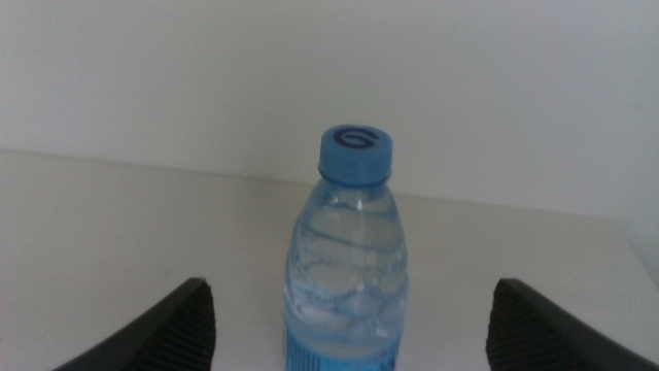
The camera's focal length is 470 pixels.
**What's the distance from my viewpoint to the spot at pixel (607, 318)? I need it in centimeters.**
34.7

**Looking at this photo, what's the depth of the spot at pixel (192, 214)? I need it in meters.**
0.418

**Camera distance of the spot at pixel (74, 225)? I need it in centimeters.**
39.5

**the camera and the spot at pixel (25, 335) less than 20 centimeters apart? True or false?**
False

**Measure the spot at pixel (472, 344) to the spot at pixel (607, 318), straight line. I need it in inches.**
4.4

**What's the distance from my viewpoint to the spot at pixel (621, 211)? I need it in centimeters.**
45.1

